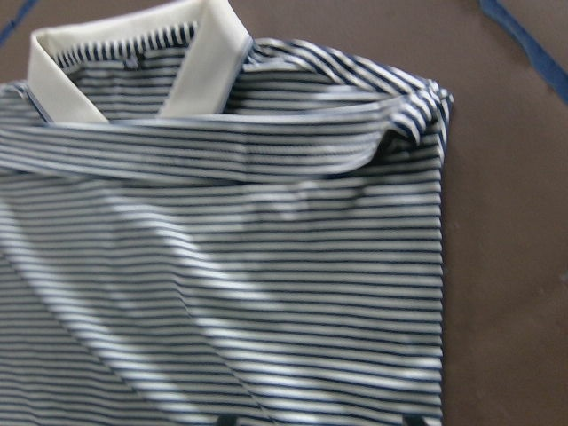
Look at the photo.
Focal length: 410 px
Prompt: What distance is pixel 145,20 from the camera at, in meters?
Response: 0.298 meters

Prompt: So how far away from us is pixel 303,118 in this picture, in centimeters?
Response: 26.5 centimeters

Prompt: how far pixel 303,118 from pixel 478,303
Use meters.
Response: 0.152 meters

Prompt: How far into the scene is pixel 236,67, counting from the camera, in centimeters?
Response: 27.5 centimeters

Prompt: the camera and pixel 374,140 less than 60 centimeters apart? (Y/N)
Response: Y

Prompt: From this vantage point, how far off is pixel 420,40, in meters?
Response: 0.246 meters

